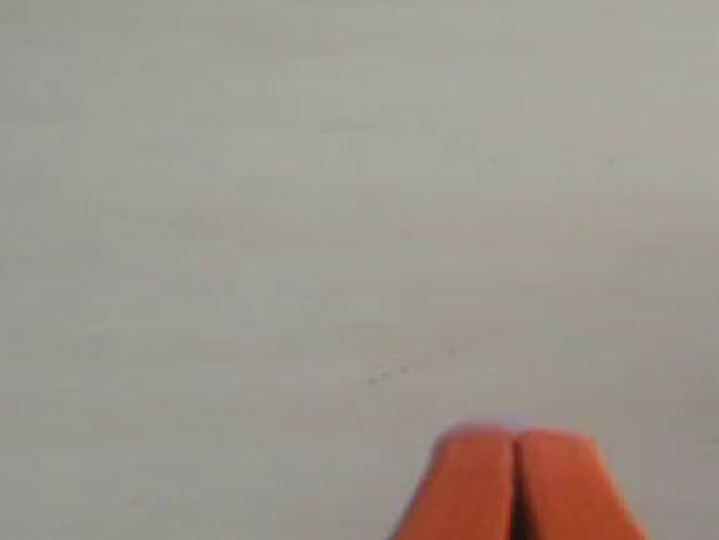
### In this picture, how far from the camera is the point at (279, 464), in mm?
Roughly 353 mm from the viewpoint.

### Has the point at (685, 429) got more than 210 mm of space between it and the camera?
Yes.

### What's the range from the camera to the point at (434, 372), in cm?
I'd estimate 37.9 cm.

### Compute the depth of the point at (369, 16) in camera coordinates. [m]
0.563 m from the camera.

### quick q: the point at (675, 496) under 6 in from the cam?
No.

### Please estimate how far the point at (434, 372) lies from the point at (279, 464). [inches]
My estimate is 2.2 in.

